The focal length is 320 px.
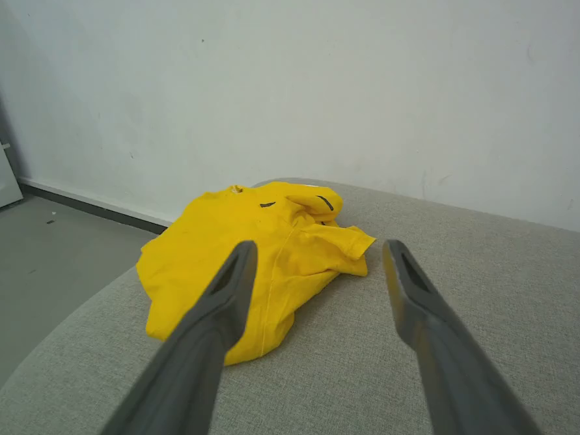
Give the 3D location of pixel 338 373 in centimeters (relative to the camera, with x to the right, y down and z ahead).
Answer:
(3.6, 11.6, 24.2)

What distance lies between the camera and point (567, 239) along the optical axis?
369 mm

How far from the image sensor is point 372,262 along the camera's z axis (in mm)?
336

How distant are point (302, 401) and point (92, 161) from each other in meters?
1.121

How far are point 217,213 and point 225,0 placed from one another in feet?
1.613

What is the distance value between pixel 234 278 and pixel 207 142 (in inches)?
31.49

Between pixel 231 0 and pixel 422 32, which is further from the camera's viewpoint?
pixel 231 0

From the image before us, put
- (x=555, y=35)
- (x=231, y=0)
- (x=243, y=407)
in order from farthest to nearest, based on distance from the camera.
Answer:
(x=231, y=0) → (x=555, y=35) → (x=243, y=407)

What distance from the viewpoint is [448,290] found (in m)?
0.295

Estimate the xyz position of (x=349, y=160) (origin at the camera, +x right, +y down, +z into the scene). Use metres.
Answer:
(0.129, -0.123, 0.683)

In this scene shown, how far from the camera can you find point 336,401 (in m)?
0.226

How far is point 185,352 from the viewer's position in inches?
2.69

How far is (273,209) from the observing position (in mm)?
318

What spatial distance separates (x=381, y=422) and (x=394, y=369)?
0.039 m

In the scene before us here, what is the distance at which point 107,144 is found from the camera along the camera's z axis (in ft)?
3.341

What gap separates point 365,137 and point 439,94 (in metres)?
0.163

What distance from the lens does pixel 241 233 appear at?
31.4 cm

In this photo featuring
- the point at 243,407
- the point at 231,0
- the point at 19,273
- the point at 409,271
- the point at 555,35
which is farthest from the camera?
the point at 19,273

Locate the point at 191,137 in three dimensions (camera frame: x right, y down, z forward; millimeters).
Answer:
(-251, -206, 854)

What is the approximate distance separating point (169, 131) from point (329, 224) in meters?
0.671

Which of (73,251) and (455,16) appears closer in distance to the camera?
(455,16)

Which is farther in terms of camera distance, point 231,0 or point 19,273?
point 19,273

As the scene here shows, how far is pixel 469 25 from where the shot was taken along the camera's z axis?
469 mm
